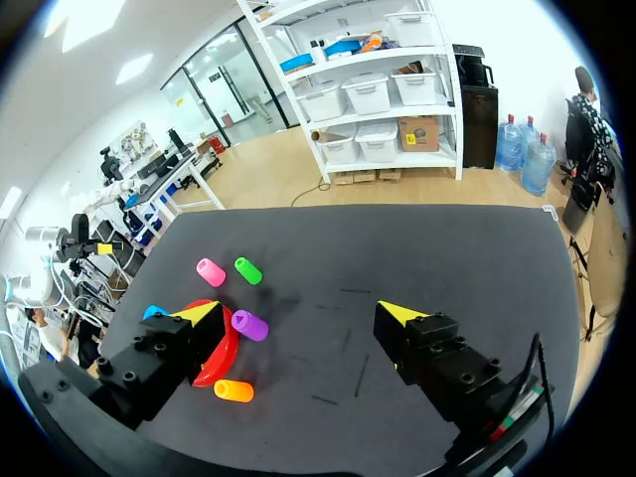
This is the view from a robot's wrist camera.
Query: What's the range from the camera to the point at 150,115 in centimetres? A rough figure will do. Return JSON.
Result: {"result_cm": 322}
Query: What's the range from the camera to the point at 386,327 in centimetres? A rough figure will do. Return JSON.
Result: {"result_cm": 9}
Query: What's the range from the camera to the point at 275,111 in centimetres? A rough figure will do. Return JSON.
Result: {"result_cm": 337}
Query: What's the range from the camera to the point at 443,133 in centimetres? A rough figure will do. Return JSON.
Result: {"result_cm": 133}
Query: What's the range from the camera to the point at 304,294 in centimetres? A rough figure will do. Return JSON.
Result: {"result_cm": 32}
